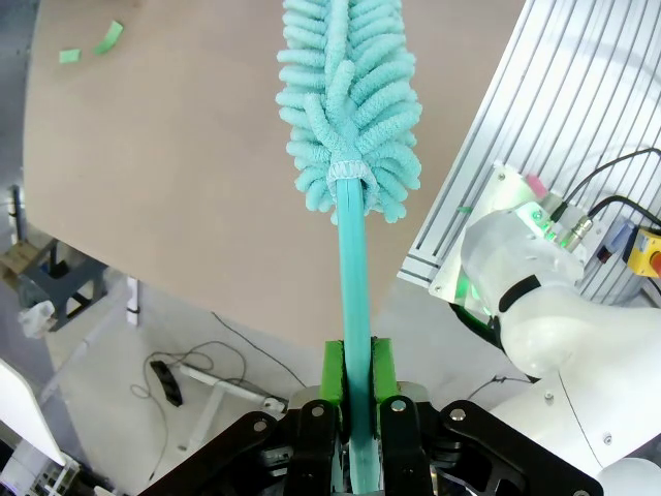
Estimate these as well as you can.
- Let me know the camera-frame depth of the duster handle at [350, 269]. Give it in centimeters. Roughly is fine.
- 13 cm
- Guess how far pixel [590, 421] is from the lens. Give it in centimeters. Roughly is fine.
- 23 cm
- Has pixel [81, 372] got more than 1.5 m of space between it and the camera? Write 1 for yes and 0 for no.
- 1
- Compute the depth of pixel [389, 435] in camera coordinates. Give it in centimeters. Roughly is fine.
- 9 cm
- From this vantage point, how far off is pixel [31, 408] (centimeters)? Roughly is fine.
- 85 cm
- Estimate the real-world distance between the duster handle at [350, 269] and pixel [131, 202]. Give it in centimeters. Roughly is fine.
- 43 cm
